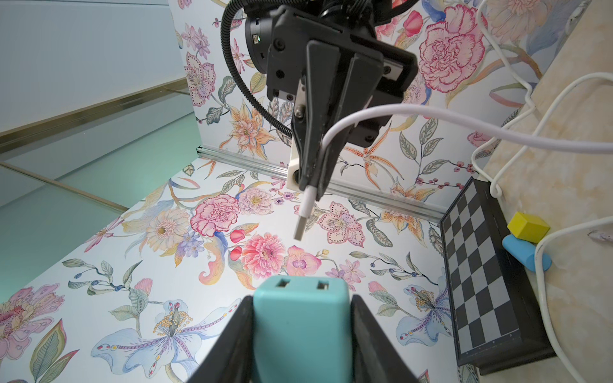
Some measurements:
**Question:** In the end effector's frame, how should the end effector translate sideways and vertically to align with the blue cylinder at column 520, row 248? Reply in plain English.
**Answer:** Shift 326 millimeters right and 135 millimeters down.

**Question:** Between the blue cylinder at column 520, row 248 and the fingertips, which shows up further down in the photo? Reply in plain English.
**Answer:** The fingertips are further down in the photo.

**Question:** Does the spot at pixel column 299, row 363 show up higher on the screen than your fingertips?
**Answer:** No.

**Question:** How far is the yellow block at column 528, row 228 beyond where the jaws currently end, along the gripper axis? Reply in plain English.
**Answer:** 197 millimeters more.

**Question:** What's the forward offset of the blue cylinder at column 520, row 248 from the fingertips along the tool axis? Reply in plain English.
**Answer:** 186 millimeters in the pointing direction.

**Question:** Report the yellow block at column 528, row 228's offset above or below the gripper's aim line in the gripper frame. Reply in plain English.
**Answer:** You'd move 108 millimeters down.

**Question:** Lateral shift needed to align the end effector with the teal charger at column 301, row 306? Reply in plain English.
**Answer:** That's 1 millimeter left.

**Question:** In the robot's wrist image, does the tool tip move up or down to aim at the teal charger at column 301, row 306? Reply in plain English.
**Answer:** Should be up.

